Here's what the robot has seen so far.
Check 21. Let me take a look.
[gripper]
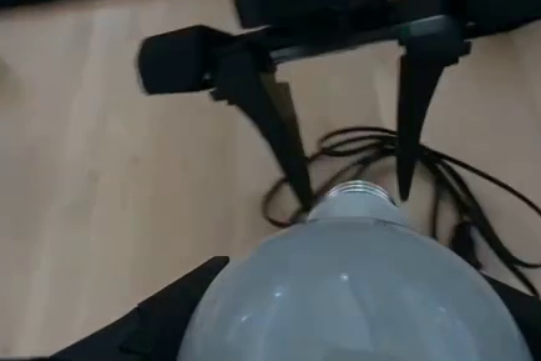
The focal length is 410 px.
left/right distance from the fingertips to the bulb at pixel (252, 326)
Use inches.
left by 0.7 inches
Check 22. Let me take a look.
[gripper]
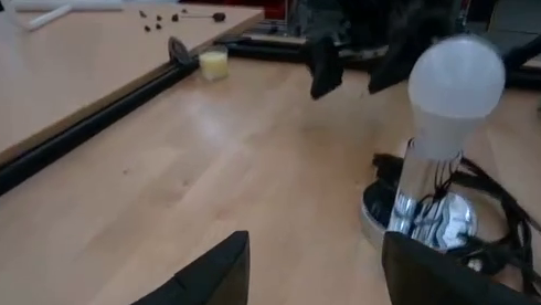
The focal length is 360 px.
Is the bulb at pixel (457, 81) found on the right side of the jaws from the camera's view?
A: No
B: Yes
B: Yes
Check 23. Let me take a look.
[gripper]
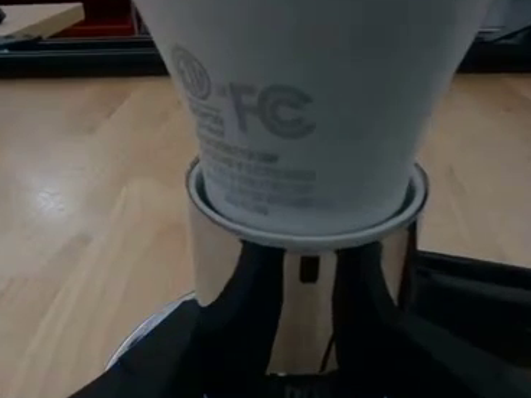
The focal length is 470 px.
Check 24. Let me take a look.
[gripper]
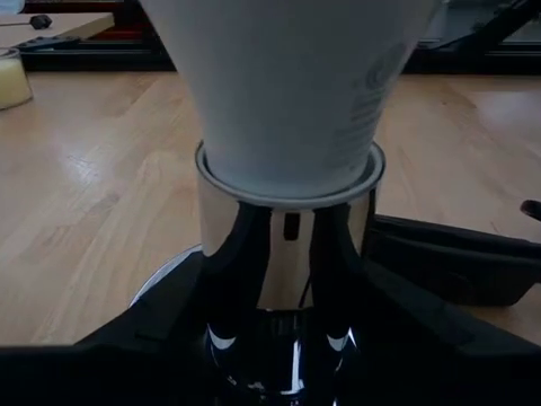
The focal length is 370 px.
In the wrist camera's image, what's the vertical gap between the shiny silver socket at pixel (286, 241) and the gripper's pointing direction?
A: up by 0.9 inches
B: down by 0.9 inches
A: up by 0.9 inches
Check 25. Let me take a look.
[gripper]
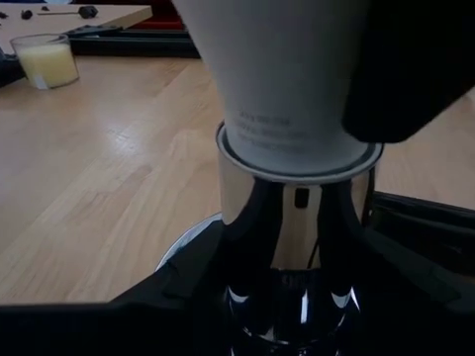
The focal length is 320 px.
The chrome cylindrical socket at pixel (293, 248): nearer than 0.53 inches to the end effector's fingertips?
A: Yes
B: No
B: No
